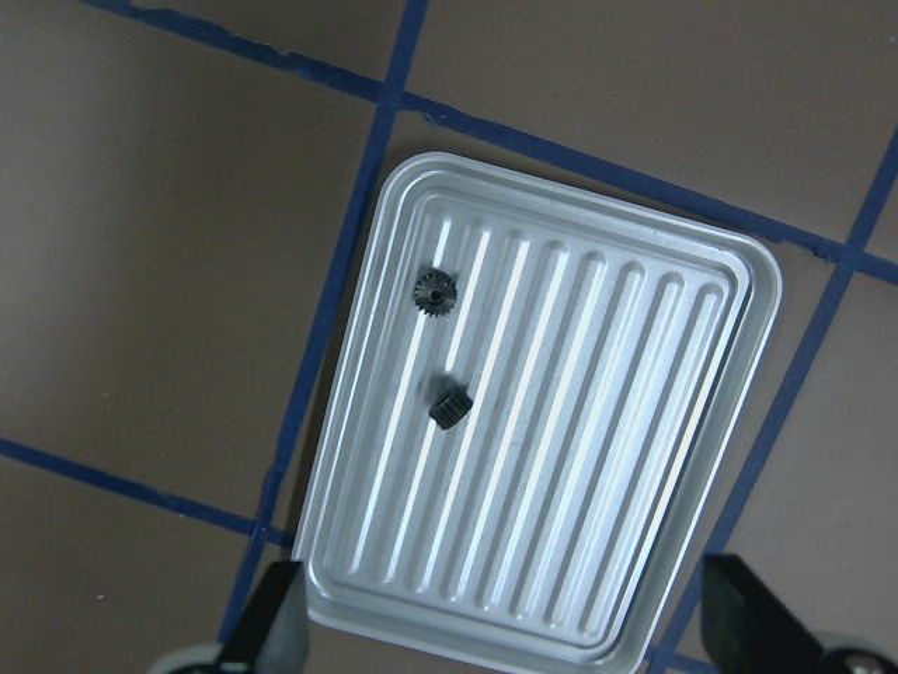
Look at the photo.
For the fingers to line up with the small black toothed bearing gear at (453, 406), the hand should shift 1.1 cm to the left.
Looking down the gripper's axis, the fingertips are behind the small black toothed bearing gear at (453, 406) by 16.9 cm.
